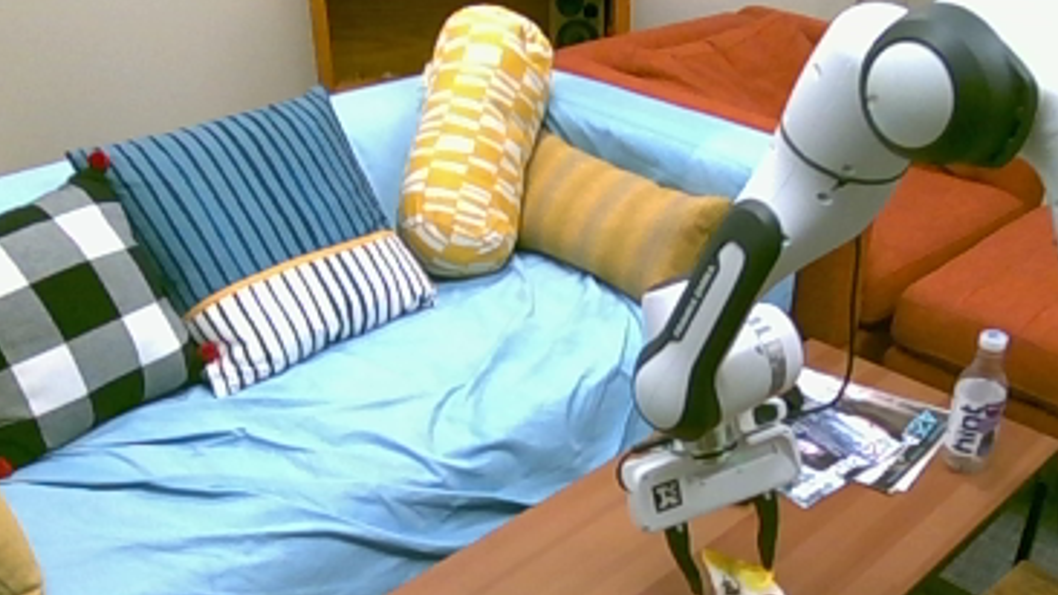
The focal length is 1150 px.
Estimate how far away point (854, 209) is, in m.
0.926
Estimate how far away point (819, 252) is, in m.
0.956
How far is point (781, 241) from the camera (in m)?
0.935
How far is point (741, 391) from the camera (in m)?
1.067
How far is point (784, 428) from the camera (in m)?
1.237
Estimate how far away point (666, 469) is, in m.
1.206
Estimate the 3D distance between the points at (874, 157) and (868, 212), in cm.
6.0
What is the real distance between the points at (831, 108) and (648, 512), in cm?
48.4
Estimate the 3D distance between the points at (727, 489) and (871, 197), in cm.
40.6
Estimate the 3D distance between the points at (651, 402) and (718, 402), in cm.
6.2
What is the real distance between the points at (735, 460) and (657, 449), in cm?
9.0
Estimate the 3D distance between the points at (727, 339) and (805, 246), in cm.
10.5
